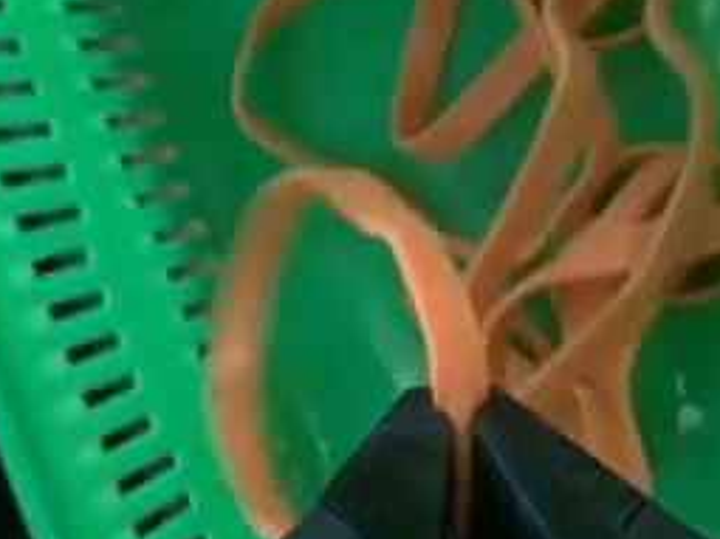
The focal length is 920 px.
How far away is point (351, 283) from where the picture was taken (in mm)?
160

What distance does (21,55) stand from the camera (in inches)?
5.66

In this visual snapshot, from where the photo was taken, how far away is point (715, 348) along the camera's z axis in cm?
13.8

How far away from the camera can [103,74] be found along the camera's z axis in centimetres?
15.7

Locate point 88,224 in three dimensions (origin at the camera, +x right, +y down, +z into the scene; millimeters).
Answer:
(-43, -7, 145)

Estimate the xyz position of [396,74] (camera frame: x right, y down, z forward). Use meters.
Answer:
(0.006, -0.032, 0.150)

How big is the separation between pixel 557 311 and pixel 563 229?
12 millimetres

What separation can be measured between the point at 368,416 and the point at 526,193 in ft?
0.172

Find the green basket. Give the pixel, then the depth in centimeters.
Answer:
(176, 128), 16.6 centimeters

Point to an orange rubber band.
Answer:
(371,224)

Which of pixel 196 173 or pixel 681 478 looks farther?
pixel 196 173

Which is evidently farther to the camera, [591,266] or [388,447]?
[591,266]

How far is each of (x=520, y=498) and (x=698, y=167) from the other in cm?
6.7

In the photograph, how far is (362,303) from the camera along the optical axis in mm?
160

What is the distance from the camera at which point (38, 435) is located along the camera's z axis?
12.8 centimetres

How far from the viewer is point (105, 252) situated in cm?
14.6

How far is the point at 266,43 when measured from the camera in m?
0.159

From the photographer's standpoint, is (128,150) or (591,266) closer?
(591,266)
